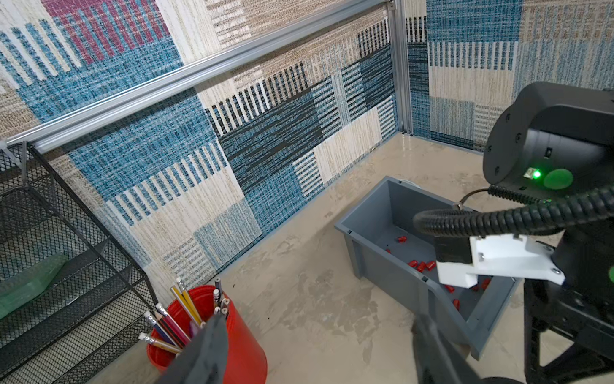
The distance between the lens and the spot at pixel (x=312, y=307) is 53 cm.
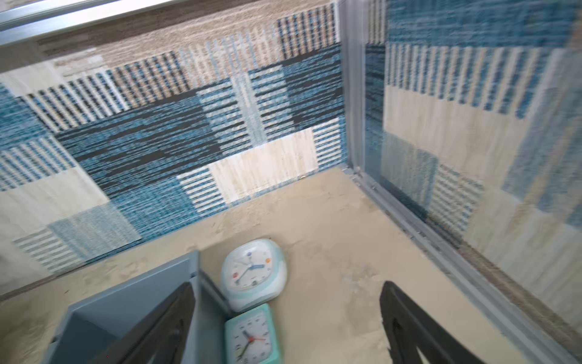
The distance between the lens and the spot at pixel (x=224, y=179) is 49 cm.
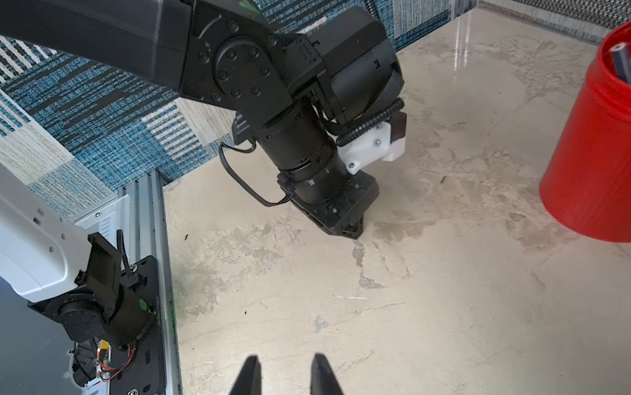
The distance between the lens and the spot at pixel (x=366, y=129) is 29 cm.
